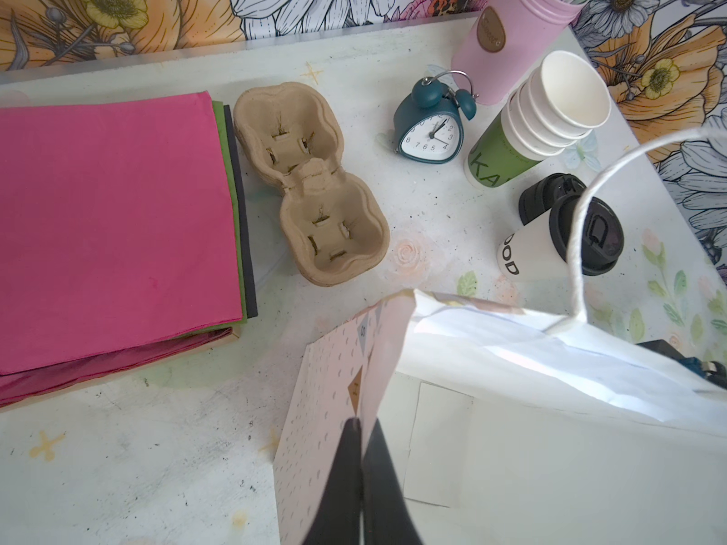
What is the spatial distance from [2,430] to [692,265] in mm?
949

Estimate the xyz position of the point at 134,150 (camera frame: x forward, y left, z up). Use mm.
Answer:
(267, 202, 102)

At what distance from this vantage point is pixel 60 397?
26.9 cm

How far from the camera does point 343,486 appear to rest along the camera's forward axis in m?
0.068

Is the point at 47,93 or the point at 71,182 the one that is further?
the point at 47,93

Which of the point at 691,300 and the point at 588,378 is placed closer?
the point at 588,378

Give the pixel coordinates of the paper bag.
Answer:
(551, 448)

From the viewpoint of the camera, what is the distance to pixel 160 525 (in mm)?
270

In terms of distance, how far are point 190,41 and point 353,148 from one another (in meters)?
0.247

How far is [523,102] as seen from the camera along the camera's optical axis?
32.5 cm

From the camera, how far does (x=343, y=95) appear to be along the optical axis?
42.3 cm

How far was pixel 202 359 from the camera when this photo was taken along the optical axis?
12.01 inches

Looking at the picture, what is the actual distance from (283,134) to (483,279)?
311 mm

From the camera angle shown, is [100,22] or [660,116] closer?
[100,22]

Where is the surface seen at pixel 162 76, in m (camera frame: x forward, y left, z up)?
(0.358, 0.240, 0.219)

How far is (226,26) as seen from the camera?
0.392 meters

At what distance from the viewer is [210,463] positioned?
0.289 metres

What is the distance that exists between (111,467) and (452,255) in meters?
0.409
